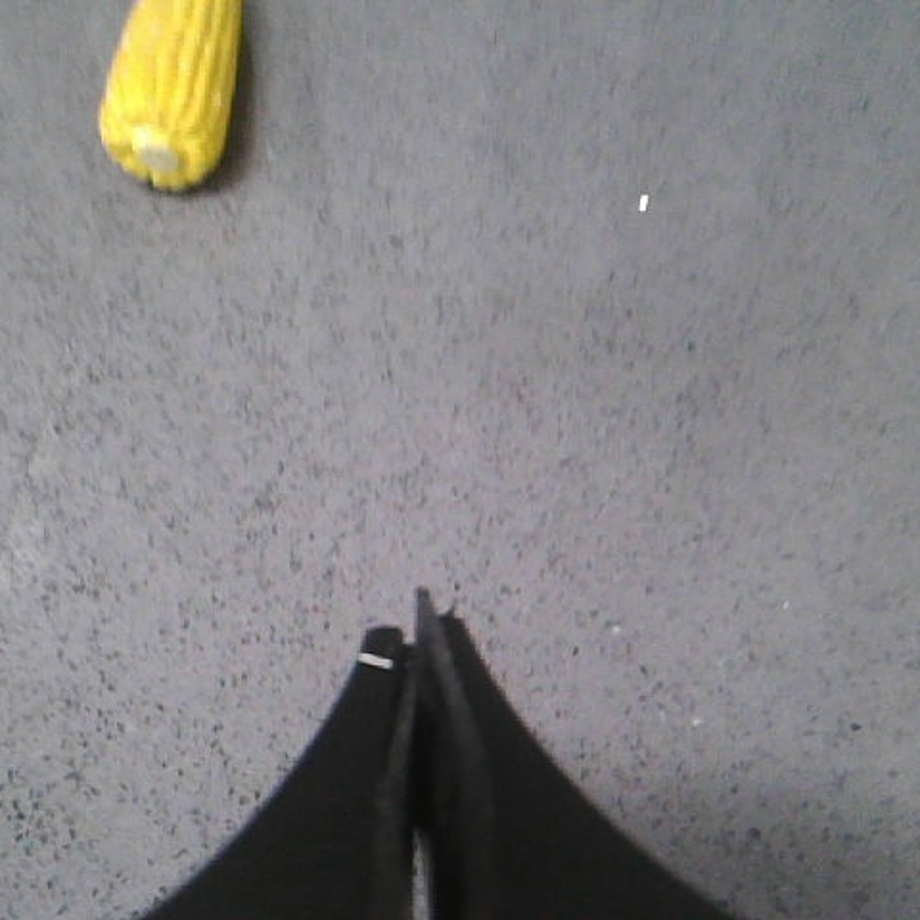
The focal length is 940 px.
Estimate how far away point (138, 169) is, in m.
0.40
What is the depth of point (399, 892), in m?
0.07
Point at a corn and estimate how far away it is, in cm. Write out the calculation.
Position in the image: (163, 115)
Endpoints: (107, 80), (230, 99)
Apparent span = √((230 − 107)² + (99 − 80)²) = 124 px
True span ≈ 5.0 cm
Depth = focal length × true span ÷ apparent span = 940 × 5.0 ÷ 124 = 37.9 cm
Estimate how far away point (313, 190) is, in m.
0.41
